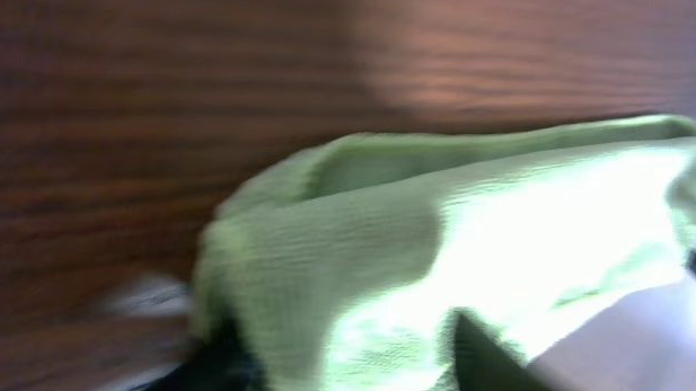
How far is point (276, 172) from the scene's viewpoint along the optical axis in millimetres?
91

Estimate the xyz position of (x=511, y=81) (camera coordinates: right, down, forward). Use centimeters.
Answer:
(6.1, -4.3, 13.6)

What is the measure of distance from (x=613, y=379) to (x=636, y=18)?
303 millimetres

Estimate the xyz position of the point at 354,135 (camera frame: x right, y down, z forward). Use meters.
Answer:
(0.002, -0.017, 0.102)

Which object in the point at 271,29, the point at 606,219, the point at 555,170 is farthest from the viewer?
the point at 606,219

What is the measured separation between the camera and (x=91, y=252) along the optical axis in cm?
7.4

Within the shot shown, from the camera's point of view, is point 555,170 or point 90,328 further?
point 555,170

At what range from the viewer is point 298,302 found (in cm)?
8.4

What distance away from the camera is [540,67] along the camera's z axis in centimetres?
14.3

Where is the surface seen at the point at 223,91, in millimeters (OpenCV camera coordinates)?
(-27, -23, 80)

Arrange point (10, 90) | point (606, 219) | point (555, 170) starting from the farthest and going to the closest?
point (606, 219) > point (555, 170) > point (10, 90)

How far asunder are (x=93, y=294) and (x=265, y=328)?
0.036 m

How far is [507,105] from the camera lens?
0.137 m

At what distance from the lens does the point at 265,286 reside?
3.22 inches

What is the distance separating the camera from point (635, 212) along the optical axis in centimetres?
19.0

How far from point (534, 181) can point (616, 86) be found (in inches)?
4.17

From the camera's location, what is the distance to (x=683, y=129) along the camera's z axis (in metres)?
0.217

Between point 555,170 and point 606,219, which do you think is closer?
point 555,170

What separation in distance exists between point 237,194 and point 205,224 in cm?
1.0

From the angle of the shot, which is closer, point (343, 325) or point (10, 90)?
point (10, 90)

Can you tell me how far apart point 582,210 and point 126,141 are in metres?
0.167

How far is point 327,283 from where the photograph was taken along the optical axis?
8.6 centimetres

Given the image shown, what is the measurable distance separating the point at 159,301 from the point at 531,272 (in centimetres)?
13.7
